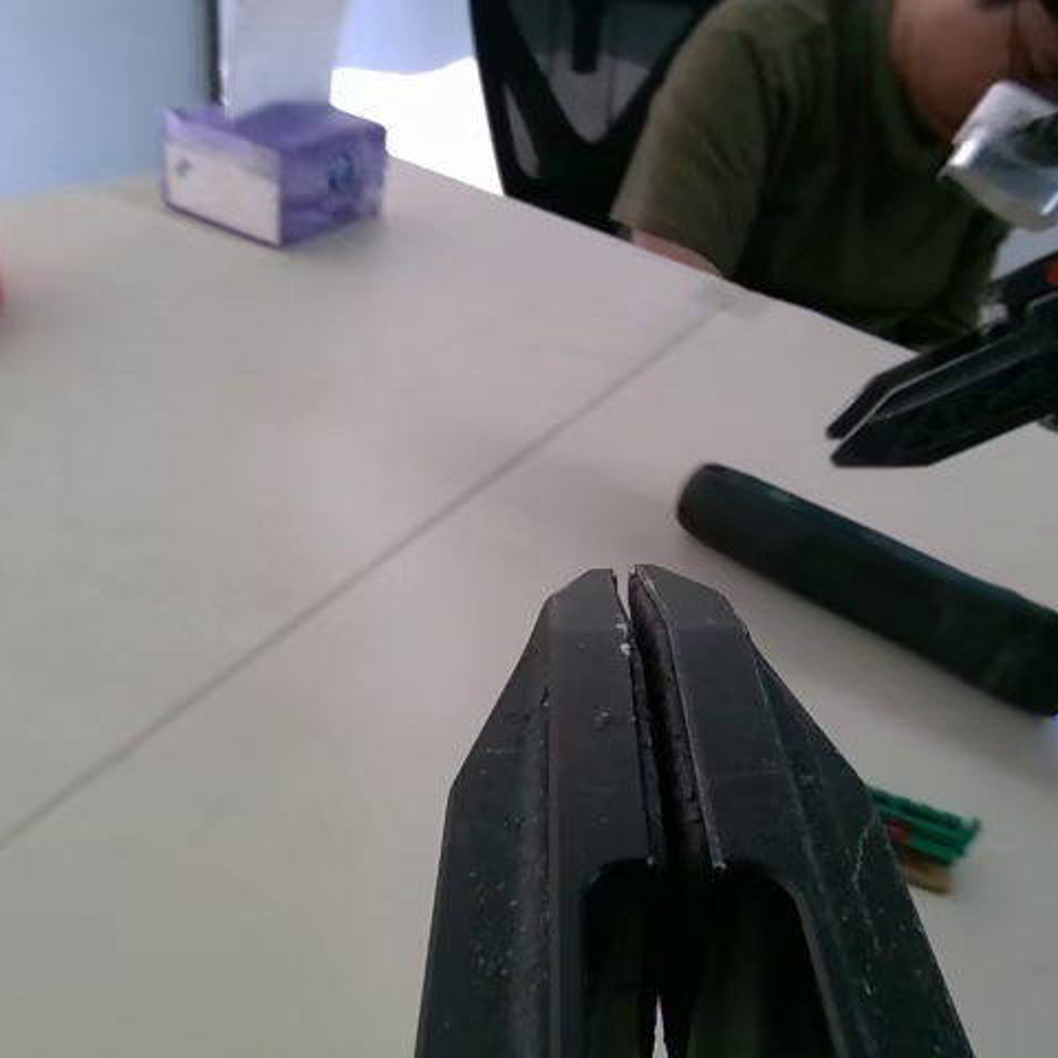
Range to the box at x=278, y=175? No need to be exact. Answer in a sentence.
The depth of the box at x=278, y=175 is 55 centimeters.
